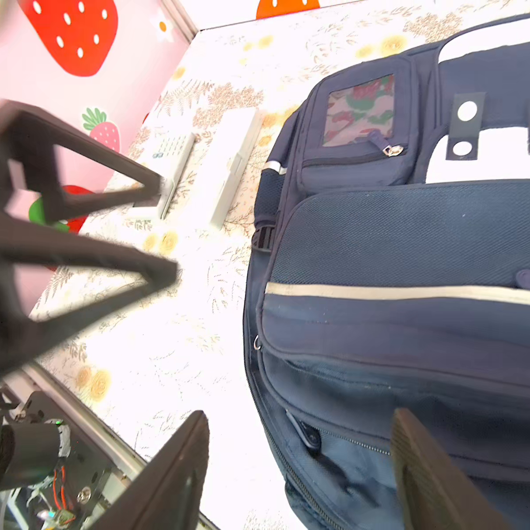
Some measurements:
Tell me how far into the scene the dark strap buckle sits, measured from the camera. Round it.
about 33 cm

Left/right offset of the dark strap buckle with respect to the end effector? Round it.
4 cm left

